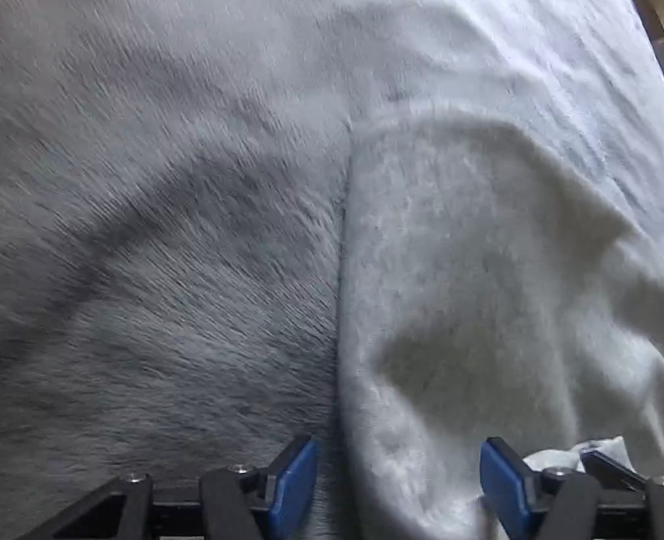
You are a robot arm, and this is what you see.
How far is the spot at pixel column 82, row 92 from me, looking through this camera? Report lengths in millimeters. 132
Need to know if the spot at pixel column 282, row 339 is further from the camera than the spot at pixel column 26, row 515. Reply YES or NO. YES.
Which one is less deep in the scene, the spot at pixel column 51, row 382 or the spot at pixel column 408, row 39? spot at pixel column 51, row 382
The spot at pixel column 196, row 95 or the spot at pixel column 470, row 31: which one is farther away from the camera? spot at pixel column 470, row 31
